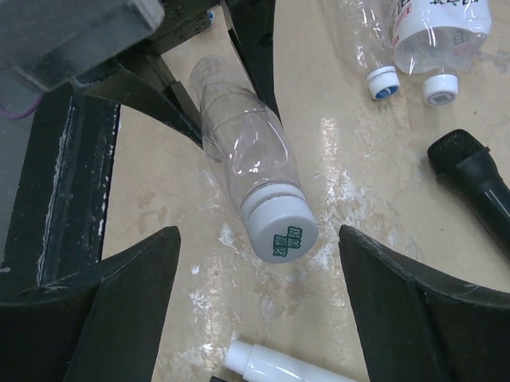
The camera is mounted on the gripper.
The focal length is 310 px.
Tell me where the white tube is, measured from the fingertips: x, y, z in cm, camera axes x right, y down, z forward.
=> (0.0, 12.9, 12.2)
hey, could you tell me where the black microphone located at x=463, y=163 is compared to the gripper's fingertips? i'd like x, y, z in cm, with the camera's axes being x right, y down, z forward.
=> (18.4, -4.7, 13.1)
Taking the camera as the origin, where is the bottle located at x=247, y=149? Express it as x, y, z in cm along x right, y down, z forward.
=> (-0.7, -2.3, 15.4)
